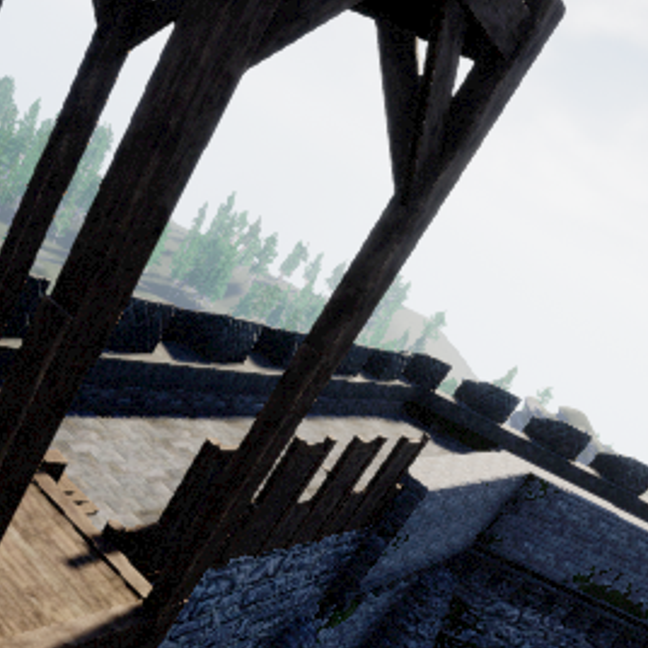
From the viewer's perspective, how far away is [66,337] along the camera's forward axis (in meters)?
3.96

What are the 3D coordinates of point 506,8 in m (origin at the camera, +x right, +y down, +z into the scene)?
(1.11, -2.02, 5.85)

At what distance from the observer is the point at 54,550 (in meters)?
7.14

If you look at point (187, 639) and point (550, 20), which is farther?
point (187, 639)

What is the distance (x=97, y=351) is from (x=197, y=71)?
5.03 ft

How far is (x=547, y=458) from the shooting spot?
2737 cm

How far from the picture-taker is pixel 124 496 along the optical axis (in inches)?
408

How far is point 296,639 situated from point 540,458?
1421cm

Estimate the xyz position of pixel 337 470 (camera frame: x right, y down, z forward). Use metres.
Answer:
(0.14, 2.31, 12.07)

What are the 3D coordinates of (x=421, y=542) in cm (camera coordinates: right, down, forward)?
(210, 501, 1773)

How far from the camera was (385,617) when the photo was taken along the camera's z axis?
2270 cm

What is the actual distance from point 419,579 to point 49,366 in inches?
808

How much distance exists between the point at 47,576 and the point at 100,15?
5561 millimetres

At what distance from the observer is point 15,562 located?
6.61 m

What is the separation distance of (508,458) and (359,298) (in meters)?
17.2

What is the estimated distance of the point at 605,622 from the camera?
25051 millimetres

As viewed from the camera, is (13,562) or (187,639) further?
(187,639)

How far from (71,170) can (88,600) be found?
4.65 m

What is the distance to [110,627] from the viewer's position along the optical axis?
6488mm

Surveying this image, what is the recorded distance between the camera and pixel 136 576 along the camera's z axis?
294 inches
